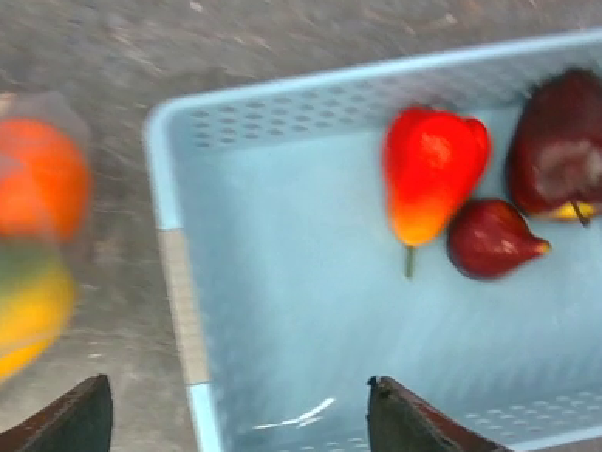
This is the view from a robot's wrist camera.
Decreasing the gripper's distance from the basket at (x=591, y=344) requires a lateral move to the right.
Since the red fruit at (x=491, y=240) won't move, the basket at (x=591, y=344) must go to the left in the image to meet it.
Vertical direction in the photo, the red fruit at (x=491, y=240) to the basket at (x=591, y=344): down.
